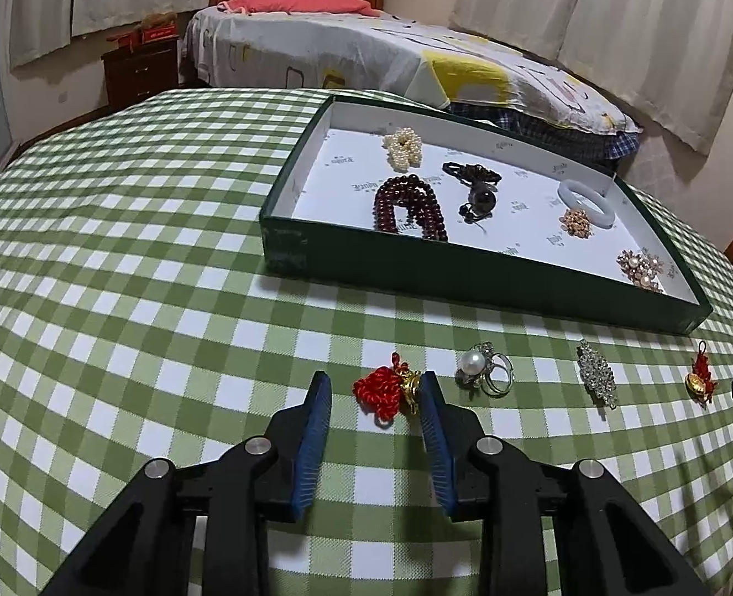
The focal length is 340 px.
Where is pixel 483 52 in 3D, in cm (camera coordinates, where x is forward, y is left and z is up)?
(75.6, -33.3, 71.0)

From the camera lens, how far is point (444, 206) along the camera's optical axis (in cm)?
23.3

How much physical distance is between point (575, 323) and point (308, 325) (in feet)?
0.511

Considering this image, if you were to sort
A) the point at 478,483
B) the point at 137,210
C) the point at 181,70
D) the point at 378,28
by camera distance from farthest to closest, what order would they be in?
the point at 181,70 → the point at 378,28 → the point at 137,210 → the point at 478,483

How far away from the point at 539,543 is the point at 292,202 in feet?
0.664

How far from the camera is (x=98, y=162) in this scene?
0.766ft

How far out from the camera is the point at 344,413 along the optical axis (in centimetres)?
12.8

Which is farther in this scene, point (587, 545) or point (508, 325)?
point (508, 325)

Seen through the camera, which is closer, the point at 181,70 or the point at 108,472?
the point at 108,472

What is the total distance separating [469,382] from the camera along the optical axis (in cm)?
14.2

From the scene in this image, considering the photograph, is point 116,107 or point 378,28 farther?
point 116,107

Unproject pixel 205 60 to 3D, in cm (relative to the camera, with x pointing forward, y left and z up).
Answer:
(125.7, 81.4, 118.6)

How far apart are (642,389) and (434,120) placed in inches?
11.30

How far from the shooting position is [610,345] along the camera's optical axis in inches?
6.75

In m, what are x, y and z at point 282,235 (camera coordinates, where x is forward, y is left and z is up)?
(0.149, 0.038, 0.028)

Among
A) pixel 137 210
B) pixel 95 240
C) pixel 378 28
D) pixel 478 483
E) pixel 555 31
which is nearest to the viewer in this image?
pixel 478 483

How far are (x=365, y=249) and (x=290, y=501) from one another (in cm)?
11.3

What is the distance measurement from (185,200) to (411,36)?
27.31 inches

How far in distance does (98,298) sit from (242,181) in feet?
0.424

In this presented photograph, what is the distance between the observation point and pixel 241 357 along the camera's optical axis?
13.7cm

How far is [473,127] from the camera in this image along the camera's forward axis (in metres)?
0.294

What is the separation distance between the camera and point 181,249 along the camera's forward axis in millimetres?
173

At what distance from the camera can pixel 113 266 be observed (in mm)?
157
